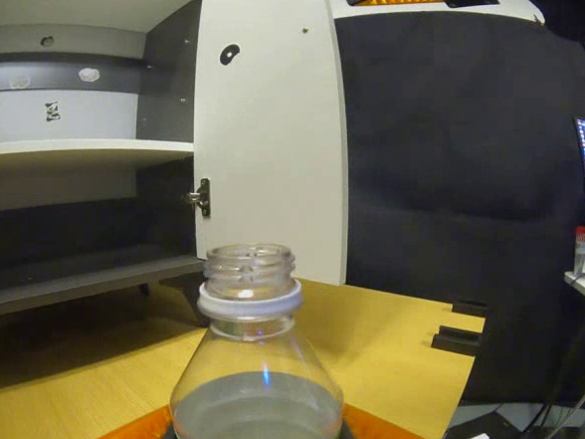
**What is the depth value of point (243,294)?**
Depth: 9.5 cm.

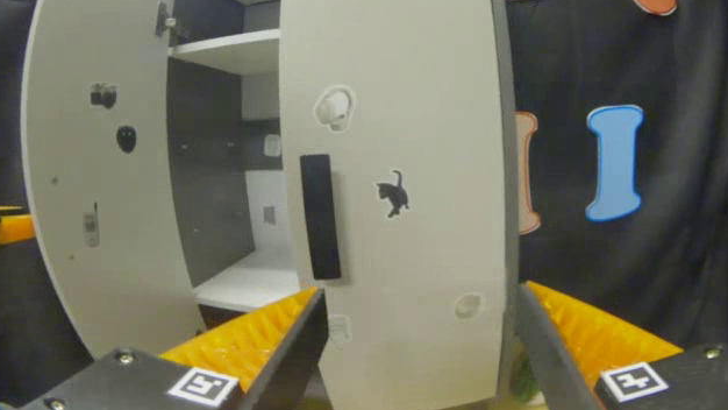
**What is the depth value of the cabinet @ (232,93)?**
Depth: 69.0 cm.

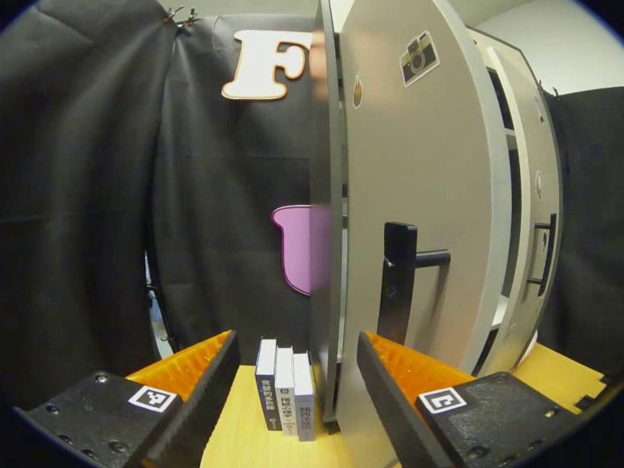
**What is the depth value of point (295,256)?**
Depth: 68.5 cm.

